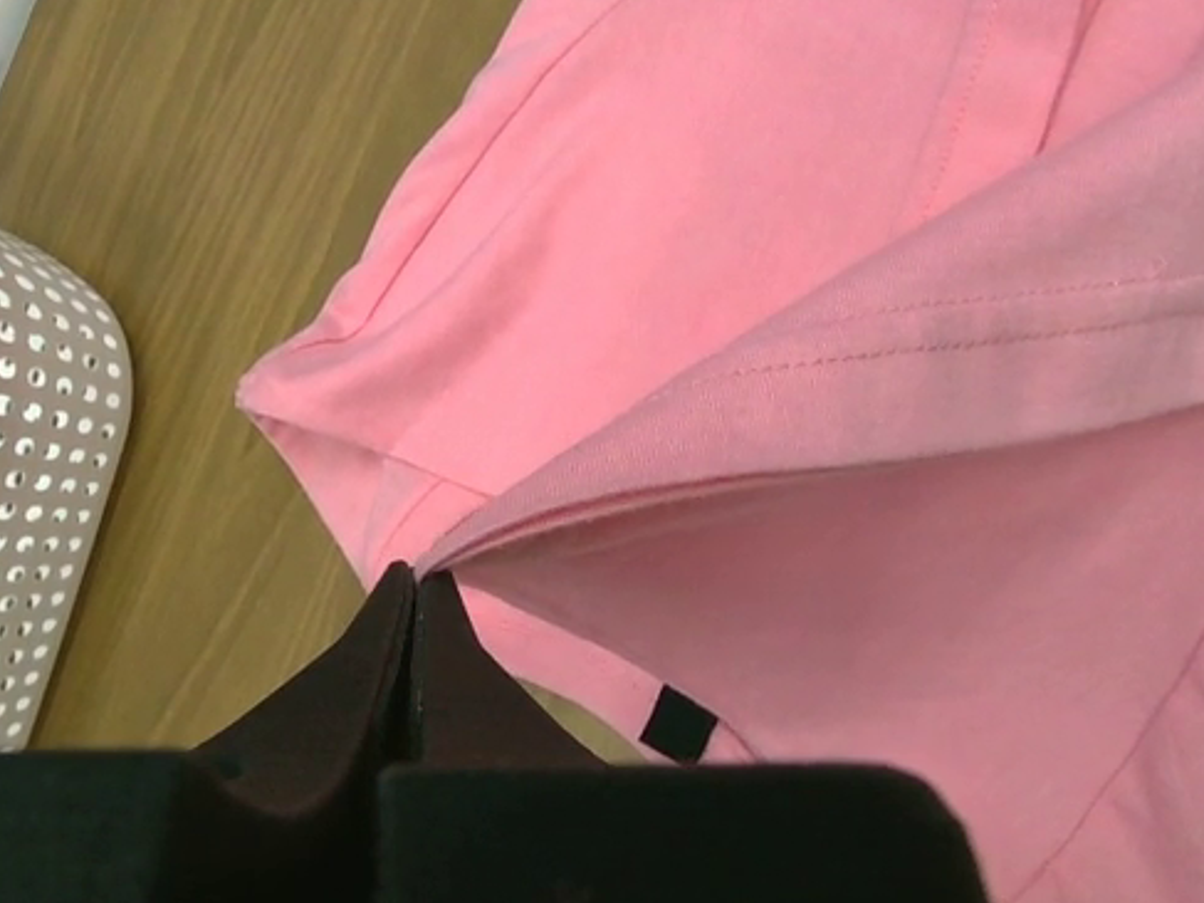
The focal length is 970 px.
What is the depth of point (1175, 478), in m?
0.184
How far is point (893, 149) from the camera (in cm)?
22.9
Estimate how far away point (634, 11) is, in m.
0.264
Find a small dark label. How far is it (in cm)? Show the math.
Location: (676, 721)
Edge pixels: (651, 713), (709, 742)
Apparent size = sqrt((709 - 651)^2 + (742 - 713)^2) = 65 px
Physical size ≈ 1.6 cm
Depth = focal length * physical size / apparent size = 970 * 1.6 / 65 = 23.9 cm
